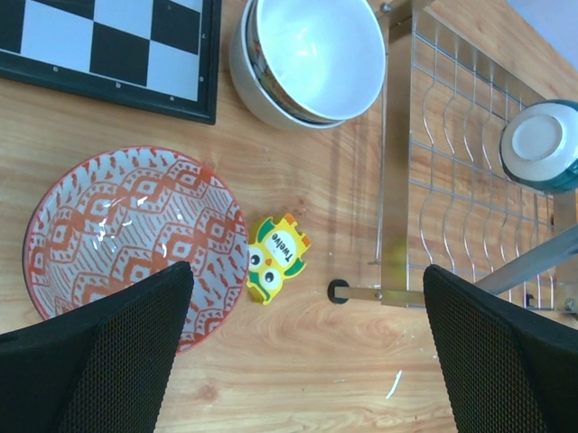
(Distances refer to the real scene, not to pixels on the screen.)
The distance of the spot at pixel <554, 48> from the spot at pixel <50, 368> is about 92.5 centimetres.
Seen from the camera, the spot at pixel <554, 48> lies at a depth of 72.3 centimetres.
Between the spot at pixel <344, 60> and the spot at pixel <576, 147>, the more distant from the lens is the spot at pixel <576, 147>.
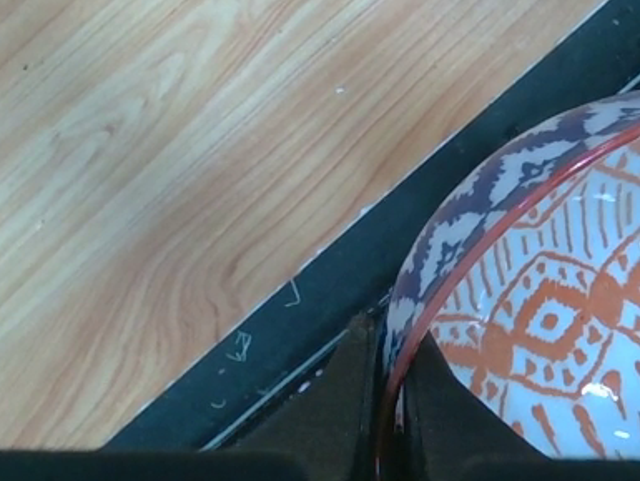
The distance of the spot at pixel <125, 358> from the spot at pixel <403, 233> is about 11.2 centimetres.
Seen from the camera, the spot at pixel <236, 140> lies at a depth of 25.0 centimetres.
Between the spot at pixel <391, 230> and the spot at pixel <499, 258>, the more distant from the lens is the spot at pixel <391, 230>.
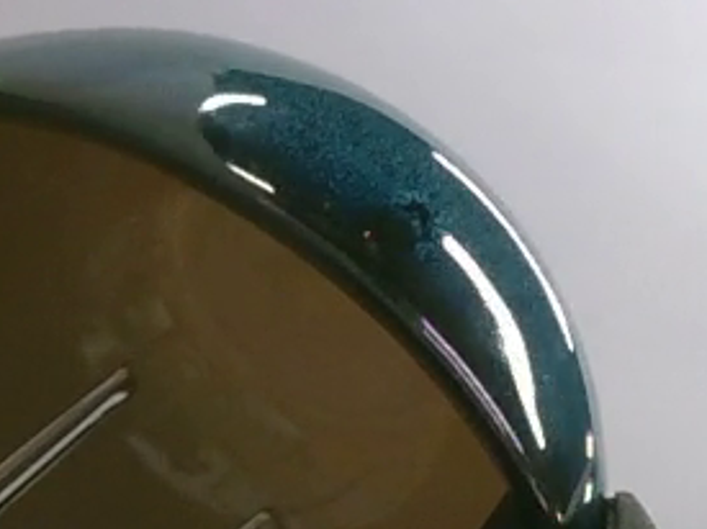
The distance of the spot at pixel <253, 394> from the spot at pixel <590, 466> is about 7.0 centimetres.
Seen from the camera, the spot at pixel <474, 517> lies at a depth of 16.9 centimetres.
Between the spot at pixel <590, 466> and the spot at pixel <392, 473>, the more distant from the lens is the spot at pixel <392, 473>.
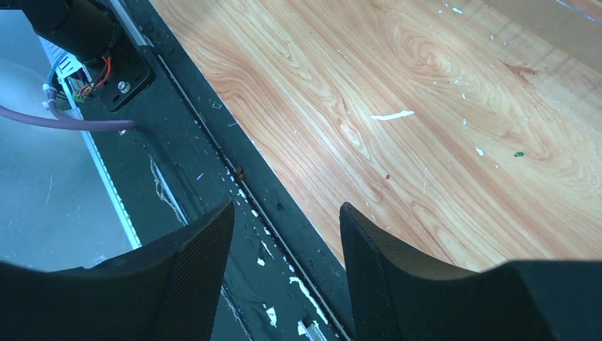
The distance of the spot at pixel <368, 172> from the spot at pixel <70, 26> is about 33.6 centimetres.
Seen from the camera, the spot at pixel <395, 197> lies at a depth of 24.0 centimetres.
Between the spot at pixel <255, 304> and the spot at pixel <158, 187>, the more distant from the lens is the spot at pixel <158, 187>.
